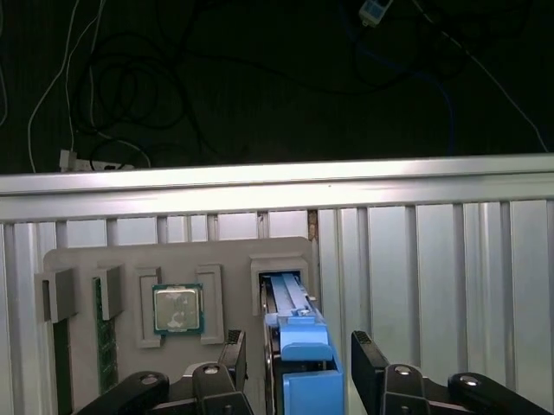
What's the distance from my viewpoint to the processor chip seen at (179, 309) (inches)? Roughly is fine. 10
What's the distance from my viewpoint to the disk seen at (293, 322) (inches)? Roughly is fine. 5
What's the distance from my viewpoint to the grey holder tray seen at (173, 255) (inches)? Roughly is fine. 10
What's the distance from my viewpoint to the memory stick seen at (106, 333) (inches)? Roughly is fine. 10
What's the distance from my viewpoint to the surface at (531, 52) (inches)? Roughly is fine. 44
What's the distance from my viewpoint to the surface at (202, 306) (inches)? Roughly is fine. 10
